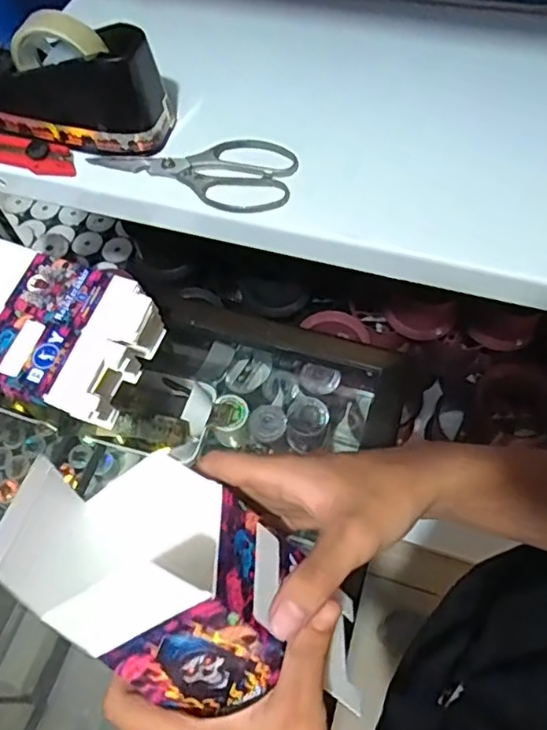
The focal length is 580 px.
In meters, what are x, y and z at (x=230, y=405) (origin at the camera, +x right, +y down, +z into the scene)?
(-0.062, 0.056, 0.835)

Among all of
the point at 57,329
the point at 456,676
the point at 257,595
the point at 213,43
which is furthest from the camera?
the point at 213,43

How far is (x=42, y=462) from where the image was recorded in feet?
1.018

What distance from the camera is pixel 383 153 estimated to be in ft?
2.677

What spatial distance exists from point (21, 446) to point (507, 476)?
103.3 centimetres

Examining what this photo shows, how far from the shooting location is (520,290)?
19.09 inches

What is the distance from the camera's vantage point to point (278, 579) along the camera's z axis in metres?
0.338

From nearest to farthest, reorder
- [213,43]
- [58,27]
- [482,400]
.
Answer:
[58,27]
[213,43]
[482,400]

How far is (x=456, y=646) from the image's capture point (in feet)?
1.576

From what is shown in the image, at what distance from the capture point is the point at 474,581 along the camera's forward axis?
0.523 m

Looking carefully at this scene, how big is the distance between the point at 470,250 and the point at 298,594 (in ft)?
2.420

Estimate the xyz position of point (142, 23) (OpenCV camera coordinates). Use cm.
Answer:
(-16.9, -43.9, 72.0)

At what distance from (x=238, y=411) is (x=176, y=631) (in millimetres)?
545

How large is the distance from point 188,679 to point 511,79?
0.673 metres

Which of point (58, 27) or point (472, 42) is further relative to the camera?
point (472, 42)

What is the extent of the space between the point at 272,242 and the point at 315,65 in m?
0.302

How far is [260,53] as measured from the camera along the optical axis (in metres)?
0.693

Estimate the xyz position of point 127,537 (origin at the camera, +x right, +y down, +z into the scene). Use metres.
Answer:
(-0.083, 0.097, 0.341)

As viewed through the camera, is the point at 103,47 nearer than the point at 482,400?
Yes

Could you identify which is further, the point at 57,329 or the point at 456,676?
the point at 57,329

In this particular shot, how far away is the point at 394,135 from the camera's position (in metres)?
0.779

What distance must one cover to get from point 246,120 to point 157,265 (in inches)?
9.76

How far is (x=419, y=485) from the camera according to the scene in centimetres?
33.0
